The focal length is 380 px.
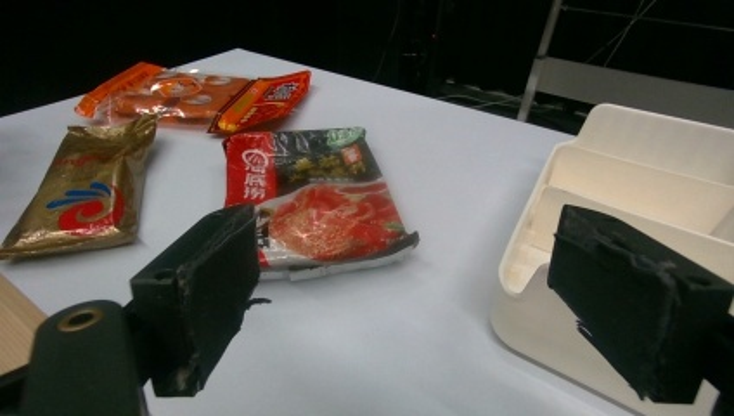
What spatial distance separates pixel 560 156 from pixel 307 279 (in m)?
0.248

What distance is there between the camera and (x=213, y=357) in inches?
2.82

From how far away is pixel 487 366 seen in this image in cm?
23.1

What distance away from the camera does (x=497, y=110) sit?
2.053 metres

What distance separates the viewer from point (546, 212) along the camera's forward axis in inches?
11.38

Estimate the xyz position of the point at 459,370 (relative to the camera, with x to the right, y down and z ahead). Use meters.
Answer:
(0.057, 0.099, 0.229)

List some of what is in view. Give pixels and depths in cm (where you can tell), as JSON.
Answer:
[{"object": "small red packet", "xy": [263, 97], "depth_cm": 52.2}, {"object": "clear orange packet", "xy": [149, 91]}, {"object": "gold packet", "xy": [82, 184], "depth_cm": 31.6}, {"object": "white compartment tray", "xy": [643, 198], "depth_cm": 31.3}]

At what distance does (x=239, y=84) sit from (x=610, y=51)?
5.641 ft

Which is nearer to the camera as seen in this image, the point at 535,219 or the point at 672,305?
the point at 672,305

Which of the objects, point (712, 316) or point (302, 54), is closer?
point (712, 316)

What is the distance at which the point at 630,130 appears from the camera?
324mm

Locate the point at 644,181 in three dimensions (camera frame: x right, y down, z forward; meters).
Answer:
(0.228, -0.021, 0.306)

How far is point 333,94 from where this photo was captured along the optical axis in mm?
561

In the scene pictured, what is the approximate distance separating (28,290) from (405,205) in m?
0.297

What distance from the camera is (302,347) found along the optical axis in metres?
0.237

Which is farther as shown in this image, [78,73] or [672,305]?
[78,73]

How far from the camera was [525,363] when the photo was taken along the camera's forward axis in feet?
0.764

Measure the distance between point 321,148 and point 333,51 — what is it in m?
1.294
